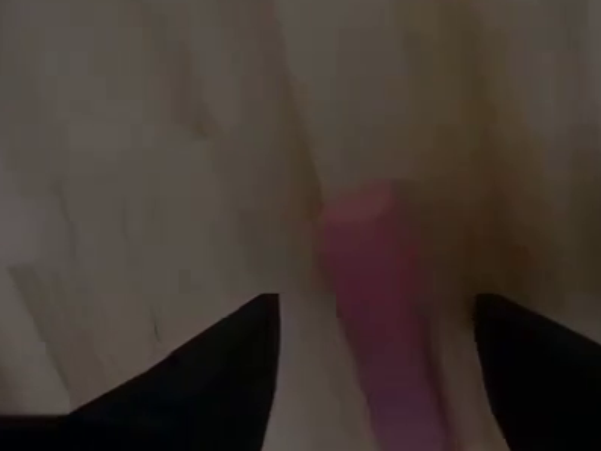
The range from the camera to the spot at pixel [91, 321] is 15cm.
The range from the camera to the spot at pixel [600, 262] is 10cm.
The range from the camera to the spot at pixel [108, 327] is 15cm.
The range from the camera to the spot at pixel [38, 382] is 16cm.
The range from the camera to the spot at pixel [411, 108] is 10cm.
